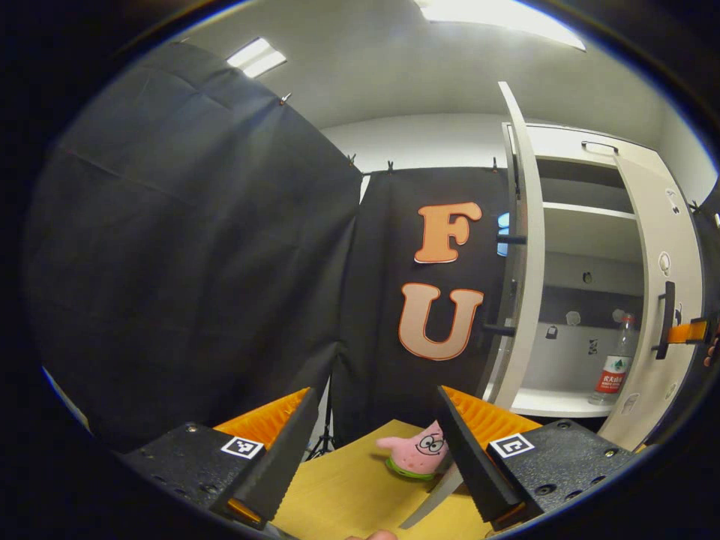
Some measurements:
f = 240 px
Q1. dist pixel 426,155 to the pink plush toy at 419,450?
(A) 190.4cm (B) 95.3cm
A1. (A) 190.4cm

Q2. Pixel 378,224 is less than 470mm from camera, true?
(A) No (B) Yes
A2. (A) No

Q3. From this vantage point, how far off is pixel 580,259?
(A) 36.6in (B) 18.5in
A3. (B) 18.5in

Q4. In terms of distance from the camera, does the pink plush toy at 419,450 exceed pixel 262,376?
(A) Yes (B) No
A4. (B) No

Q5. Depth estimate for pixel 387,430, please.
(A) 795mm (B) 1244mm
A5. (A) 795mm

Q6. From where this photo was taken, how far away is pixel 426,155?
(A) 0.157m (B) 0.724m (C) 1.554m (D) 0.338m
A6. (C) 1.554m

